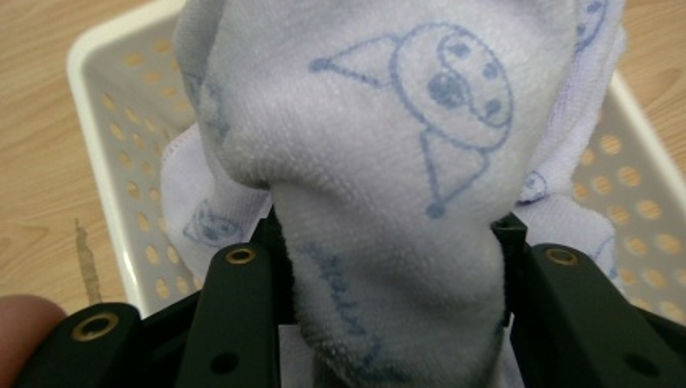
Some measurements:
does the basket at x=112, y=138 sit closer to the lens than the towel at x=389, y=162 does no
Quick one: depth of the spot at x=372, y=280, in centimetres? 6.7
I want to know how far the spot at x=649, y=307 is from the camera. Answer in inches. 6.3
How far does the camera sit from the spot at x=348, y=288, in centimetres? 6.9
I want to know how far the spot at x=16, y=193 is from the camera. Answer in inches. 9.0
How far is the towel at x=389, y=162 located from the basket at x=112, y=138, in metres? 0.143
